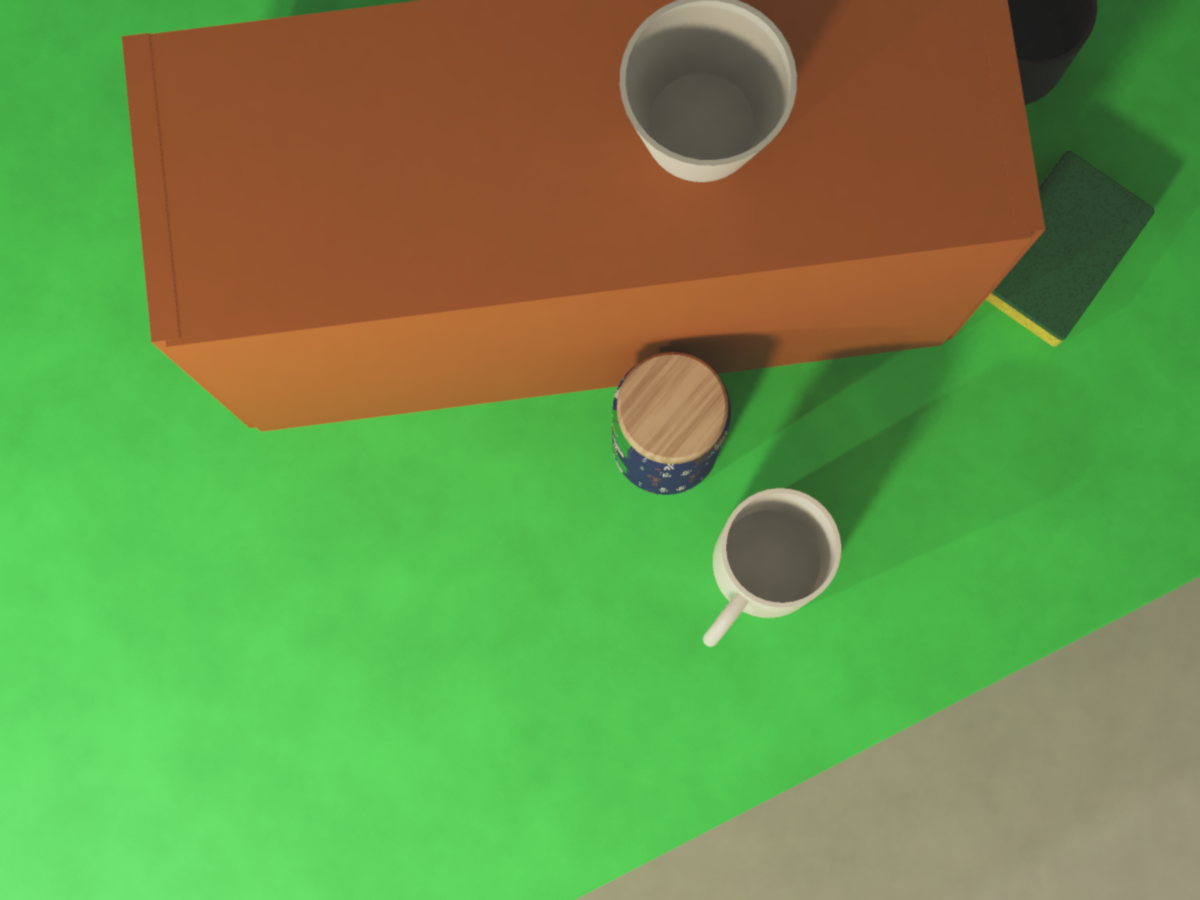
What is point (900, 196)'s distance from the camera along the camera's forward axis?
109.6 cm

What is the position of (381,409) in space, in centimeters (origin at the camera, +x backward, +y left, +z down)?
(-135.7, 14.9, -2.8)

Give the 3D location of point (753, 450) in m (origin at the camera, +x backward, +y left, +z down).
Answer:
(-1.380, -0.106, 0.000)

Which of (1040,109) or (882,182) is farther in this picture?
(1040,109)

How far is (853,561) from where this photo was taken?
1368mm

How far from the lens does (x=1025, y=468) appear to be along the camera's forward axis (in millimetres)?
1377

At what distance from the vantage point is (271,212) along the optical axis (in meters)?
1.096

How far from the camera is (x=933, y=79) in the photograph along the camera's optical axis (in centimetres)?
110.6

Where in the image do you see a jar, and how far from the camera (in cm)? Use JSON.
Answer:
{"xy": [669, 422], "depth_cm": 122.8}

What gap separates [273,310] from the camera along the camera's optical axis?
1088 millimetres

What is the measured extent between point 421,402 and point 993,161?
43.9 centimetres

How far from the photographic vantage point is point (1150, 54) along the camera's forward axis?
4.658 feet

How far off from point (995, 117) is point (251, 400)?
1.619 feet

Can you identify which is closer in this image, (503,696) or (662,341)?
(662,341)

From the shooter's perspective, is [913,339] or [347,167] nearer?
[347,167]

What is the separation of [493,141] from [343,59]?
0.096 meters

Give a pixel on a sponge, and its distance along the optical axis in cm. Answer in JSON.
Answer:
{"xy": [1071, 249], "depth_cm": 137.1}

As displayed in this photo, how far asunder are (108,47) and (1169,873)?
1.277m

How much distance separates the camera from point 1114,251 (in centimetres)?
137.1
